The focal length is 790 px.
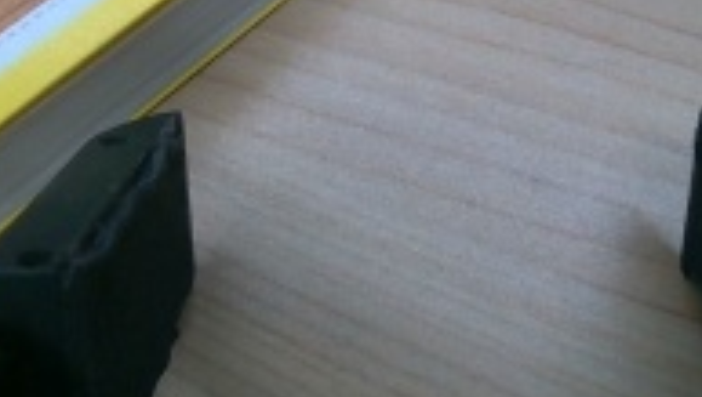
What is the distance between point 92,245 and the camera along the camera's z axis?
6.7 cm

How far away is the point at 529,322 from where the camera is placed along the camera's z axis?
0.107m

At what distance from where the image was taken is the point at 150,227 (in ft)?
0.255

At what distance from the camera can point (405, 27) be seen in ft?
0.414

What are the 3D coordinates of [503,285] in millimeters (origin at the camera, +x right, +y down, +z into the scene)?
(21, 12, 109)

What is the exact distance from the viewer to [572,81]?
0.400 feet

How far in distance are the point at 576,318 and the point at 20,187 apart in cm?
7.8

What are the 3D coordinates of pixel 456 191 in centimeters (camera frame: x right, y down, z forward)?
(1.5, -0.1, 11.5)

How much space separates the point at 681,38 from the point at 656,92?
12 mm

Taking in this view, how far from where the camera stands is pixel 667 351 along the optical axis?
0.105 m

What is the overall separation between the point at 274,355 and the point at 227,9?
0.168ft

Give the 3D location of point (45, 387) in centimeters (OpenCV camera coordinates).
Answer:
(-2.4, 1.5, 6.5)

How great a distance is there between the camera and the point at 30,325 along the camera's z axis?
0.063 metres

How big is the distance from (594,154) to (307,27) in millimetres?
49

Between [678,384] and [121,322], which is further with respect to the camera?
[678,384]

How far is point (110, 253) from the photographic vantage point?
0.068 metres

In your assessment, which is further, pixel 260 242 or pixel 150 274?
pixel 260 242

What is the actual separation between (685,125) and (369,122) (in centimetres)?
4.8

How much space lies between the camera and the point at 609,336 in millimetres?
106

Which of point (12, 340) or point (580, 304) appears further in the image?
point (580, 304)
